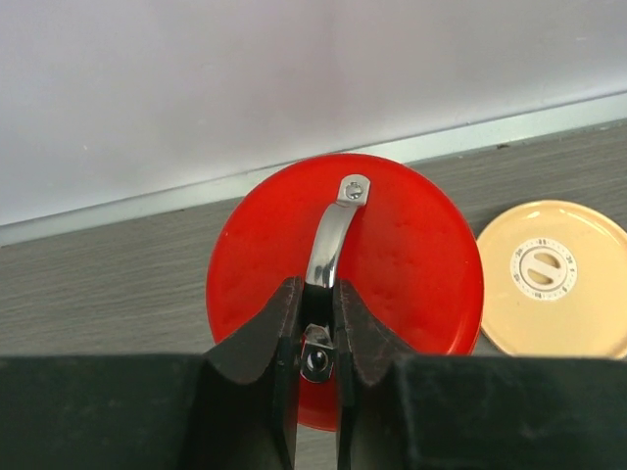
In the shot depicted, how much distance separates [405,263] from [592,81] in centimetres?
26.7

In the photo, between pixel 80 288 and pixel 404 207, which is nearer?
pixel 404 207

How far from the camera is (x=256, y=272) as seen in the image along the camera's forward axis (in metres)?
0.153

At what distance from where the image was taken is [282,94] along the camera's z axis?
0.895ft

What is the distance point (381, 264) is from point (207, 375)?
0.112 metres

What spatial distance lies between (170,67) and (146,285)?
177 mm

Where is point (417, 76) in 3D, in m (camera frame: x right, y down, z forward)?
(0.068, -0.103, 0.275)

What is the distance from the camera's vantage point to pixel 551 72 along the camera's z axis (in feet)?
0.947

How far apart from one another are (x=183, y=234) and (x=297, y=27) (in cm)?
19.1

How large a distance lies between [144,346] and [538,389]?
1.104 feet

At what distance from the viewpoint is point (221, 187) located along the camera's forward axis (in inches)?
13.95

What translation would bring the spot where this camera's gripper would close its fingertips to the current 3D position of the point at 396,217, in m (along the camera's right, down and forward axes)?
(0.029, -0.025, 0.003)

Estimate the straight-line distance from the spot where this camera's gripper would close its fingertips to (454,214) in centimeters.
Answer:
5.7

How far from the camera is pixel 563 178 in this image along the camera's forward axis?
305 mm

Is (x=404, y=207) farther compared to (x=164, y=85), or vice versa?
(x=164, y=85)

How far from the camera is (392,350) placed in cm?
8.4

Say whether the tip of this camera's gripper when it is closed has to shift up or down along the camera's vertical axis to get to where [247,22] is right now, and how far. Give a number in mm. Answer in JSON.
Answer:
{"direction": "up", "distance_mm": 127}

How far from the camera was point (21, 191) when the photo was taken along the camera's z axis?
1.115 ft

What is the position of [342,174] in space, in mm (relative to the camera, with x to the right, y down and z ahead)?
(11, -23, 162)

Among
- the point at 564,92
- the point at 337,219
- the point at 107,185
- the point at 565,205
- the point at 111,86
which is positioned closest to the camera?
the point at 337,219

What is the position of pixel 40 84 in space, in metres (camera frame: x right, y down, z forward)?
(-0.151, -0.083, 0.235)

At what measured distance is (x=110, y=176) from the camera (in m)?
0.339

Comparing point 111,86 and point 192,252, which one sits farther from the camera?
point 192,252

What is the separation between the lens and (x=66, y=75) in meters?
0.232

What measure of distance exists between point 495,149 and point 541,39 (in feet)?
0.278

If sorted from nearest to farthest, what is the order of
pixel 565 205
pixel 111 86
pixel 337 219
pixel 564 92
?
1. pixel 337 219
2. pixel 111 86
3. pixel 565 205
4. pixel 564 92

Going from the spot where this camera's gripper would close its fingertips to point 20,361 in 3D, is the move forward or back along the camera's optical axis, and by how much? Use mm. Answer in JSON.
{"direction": "back", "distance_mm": 114}
